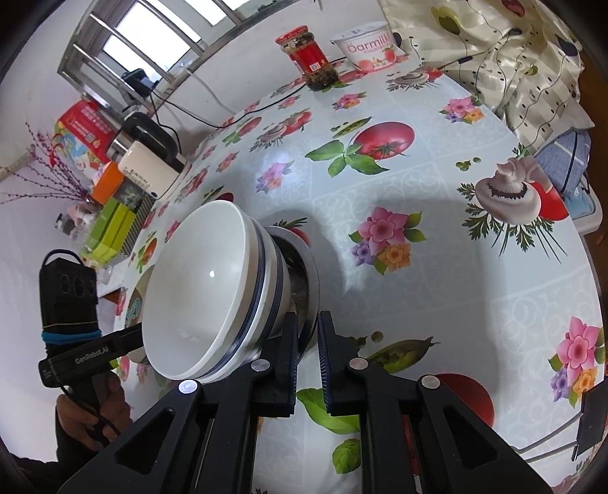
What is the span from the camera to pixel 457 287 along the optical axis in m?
0.12

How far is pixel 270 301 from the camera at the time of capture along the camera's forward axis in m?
0.11

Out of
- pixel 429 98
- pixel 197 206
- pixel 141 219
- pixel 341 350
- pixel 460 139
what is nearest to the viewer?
pixel 341 350

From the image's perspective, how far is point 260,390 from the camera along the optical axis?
7.1 centimetres

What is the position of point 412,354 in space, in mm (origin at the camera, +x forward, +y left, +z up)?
(121, -65, -58)

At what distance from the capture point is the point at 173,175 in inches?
20.30

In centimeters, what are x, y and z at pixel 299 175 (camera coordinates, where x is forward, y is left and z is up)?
(25.6, 0.5, 9.4)

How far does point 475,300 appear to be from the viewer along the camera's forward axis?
11.3cm

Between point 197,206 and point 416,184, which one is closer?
point 416,184

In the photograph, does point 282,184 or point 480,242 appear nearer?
point 480,242

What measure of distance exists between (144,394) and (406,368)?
0.36 metres

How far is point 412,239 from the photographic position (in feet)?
0.50

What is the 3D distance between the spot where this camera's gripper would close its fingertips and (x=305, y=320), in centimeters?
0.2

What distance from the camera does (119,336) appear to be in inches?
5.04

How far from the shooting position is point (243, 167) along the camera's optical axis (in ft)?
1.14

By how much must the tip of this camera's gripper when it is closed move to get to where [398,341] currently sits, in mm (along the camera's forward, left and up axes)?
(0, -57, -15)

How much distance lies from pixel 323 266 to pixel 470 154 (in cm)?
16.5

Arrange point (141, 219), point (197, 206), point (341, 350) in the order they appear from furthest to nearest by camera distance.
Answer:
point (141, 219), point (197, 206), point (341, 350)

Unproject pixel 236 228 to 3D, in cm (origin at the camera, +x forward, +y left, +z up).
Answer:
(13.9, 4.2, 1.8)

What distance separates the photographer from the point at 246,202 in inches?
11.46

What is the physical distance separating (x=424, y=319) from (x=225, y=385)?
11.7cm

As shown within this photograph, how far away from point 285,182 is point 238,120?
40.5 cm

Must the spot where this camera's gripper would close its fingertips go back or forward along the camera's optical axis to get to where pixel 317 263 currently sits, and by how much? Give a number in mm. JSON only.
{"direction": "forward", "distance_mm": 60}

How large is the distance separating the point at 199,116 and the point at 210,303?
2.305 feet

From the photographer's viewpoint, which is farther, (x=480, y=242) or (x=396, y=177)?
(x=396, y=177)

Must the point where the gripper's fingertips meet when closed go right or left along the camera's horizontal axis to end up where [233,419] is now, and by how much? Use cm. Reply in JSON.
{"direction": "left", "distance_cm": 2.1}

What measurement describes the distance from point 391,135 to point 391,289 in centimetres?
16.7
